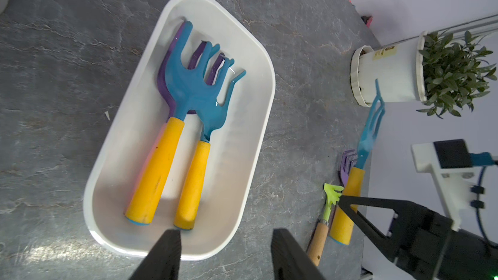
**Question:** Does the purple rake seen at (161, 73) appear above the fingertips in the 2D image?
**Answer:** Yes.

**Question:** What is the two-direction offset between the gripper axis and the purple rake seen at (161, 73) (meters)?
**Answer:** Left: 0.067 m, up: 0.037 m.

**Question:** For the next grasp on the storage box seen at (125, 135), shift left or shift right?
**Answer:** Left.

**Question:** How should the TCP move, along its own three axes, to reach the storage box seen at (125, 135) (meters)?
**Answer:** Left: 0.108 m, down: 0.022 m, forward: 0.133 m.

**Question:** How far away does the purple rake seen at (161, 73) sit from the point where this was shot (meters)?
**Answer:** 0.219 m.

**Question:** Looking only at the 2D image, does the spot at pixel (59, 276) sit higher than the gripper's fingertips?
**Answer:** No.

